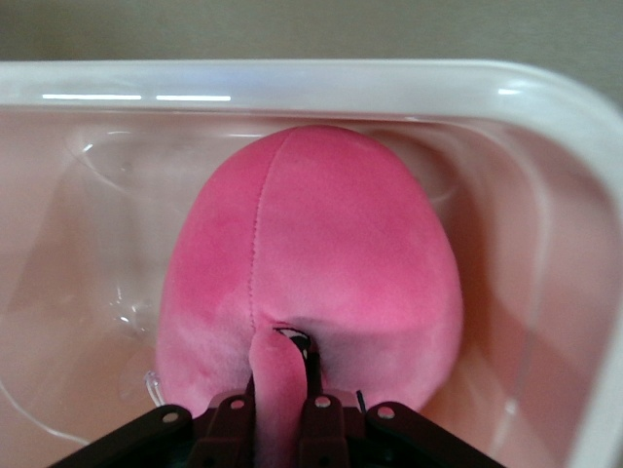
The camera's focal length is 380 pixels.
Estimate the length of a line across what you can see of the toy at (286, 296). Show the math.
Physical size ≈ 14.5 cm
Edge pixels: (157, 354), (442, 228)
Apparent size = √((442 − 157)² + (354 − 228)²) = 312 px
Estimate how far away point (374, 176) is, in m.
0.160
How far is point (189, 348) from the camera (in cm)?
15.6
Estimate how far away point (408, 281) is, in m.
0.157
